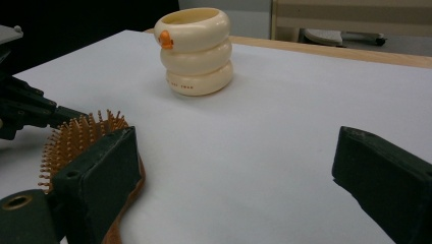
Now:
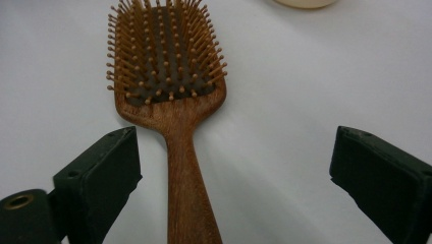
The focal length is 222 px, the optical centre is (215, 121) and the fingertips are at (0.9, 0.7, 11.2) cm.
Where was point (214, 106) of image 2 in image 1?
[136, 191]
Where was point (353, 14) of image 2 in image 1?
[245, 88]
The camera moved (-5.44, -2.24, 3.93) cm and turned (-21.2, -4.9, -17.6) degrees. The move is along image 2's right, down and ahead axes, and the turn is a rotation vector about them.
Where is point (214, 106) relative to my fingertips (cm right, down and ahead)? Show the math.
Same point in image 1: (136, 191)
Lens distortion: small
Corrected for the turn = (136, 191) rotated by (21.2, 4.9, 17.6) degrees = (154, 84)
Disparity in x = 154 − 214 = -60 px
Pixels from centre = 154 − 215 = -61 px
Depth = (focal length × move right − pixels from centre × move ahead) / disparity = (222 × (-5.44) − (-61) × 3.93) / (-60) = (-1207.68 − (-239.73)) / (-60) = -967.95 / (-60) = 16.1 cm
Right of the camera = (x − centre x) × depth / focal length = (214 − 215) × 16.1 / 222 = -0.1 cm
Down from the camera = (y − centre y) × depth / focal length = (106 − 121) × 16.1 / 222 = -1.1 cm
From the fingertips = (right, down, depth) − fingertips = (-0.1, -1.1, 16.1) − (0.9, 0.7, 11.2) = (-1.0, -1.8, 4.9) cm
If I closed now, would that point be between the fingertips? no
